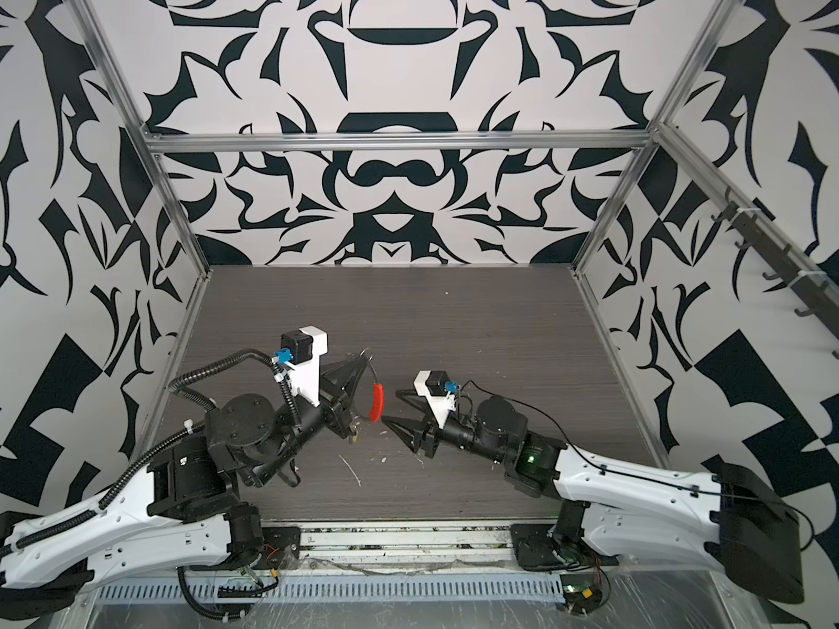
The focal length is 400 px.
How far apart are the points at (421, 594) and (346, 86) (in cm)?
101.8
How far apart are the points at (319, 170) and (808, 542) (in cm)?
106.6
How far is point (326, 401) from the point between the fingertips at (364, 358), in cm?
10.7
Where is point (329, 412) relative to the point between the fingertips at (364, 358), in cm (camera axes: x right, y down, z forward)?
-4.0, 5.3, -8.5
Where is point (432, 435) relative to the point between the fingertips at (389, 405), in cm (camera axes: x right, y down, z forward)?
6.4, 2.5, -8.9
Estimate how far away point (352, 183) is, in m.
1.06
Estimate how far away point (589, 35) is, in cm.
79.3
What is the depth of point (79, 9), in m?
0.74
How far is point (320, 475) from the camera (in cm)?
84.2
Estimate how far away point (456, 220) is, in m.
1.17
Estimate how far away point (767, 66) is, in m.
0.68
